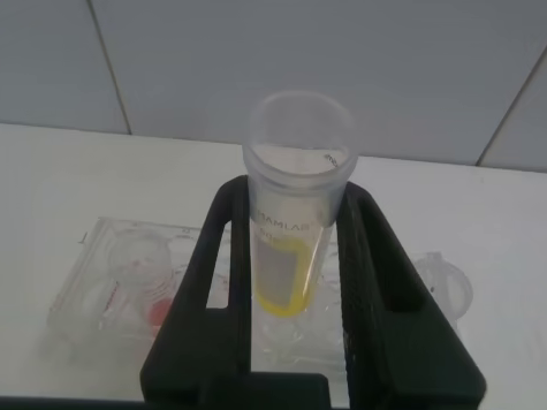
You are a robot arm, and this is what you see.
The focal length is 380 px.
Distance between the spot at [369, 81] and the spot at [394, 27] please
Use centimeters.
~5.3 centimeters
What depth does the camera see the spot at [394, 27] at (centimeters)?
~32.1 centimeters
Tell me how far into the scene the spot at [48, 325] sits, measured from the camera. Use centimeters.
~28.2 centimeters
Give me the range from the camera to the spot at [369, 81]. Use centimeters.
~36.1 centimeters
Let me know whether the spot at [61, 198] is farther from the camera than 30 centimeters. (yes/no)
yes
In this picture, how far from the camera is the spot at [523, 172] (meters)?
~0.417 meters
